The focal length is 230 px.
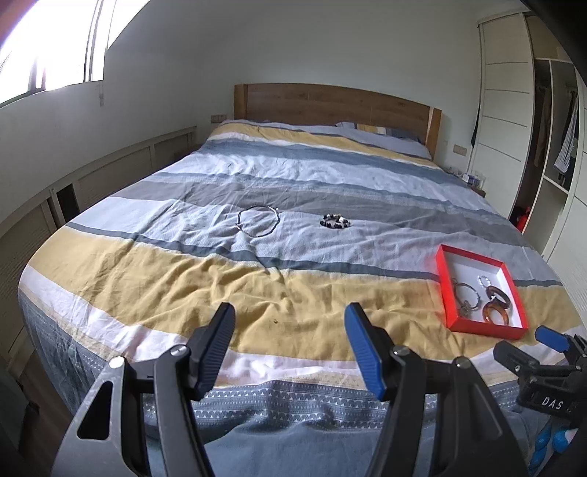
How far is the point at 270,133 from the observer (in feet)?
4.65

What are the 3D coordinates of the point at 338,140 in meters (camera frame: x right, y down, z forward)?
(0.324, -0.728, 1.393)

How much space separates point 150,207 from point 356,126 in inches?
66.13

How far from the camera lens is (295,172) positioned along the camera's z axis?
831 mm

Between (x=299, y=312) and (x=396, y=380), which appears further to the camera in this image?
(x=299, y=312)

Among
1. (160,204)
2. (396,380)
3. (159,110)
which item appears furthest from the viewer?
(159,110)

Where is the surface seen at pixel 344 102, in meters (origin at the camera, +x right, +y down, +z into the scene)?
(0.454, -1.208, 1.571)

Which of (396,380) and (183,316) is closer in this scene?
(396,380)

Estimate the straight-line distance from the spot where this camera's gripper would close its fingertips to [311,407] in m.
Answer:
0.14

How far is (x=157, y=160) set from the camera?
149.8cm

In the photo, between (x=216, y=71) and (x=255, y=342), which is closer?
(x=255, y=342)

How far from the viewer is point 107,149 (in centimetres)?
95.6

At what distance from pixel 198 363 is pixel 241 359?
205 millimetres

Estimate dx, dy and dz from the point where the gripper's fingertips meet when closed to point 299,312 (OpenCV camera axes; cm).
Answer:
(1.2, 5.7, 17.7)

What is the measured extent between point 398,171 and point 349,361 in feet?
3.42

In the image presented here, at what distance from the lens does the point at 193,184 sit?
68.6cm

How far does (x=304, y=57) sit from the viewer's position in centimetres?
142.0

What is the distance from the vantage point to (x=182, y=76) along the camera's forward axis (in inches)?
54.45

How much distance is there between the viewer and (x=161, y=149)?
151.5 centimetres

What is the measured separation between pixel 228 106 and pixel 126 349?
2.14 m

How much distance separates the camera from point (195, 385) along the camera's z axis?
0.06 metres

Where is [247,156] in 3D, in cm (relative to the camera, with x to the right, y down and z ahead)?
(-21.5, -44.9, 104.1)

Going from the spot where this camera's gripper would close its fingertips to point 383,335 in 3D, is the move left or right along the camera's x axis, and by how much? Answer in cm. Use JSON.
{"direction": "right", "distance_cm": 4.0}

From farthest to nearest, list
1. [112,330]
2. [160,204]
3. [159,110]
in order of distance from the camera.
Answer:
[159,110], [160,204], [112,330]

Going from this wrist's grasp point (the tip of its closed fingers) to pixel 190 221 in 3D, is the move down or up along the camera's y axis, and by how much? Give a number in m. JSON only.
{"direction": "up", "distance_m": 0.094}

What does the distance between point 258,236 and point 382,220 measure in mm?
322

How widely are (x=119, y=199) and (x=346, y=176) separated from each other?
2.748ft
